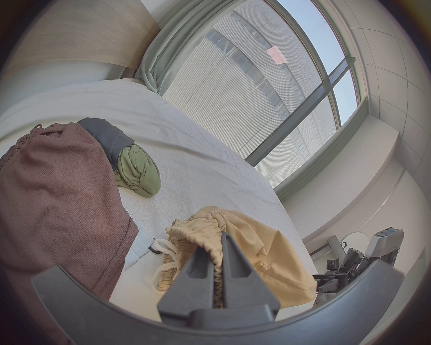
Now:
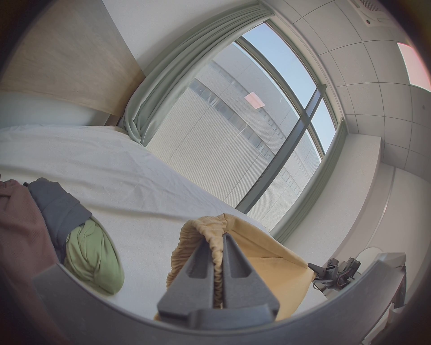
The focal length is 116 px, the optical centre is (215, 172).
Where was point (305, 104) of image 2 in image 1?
[329, 71]
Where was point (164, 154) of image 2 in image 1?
[180, 103]
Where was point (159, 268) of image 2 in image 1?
[184, 184]
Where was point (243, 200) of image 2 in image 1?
[253, 153]
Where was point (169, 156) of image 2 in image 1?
[184, 105]
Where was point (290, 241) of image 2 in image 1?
[290, 201]
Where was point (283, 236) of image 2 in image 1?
[284, 195]
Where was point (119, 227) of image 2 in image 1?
[153, 153]
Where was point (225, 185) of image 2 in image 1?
[237, 137]
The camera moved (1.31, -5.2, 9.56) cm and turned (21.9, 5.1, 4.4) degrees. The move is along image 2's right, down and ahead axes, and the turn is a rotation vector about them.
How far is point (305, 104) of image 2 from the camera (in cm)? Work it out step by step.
Match in image 1: (329, 71)
Lens distortion: too large to triangulate
Estimated depth ≈ 138.5 cm
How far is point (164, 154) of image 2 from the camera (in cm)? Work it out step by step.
Match in image 1: (180, 103)
Lens distortion: too large to triangulate
Estimated depth ≈ 106.2 cm
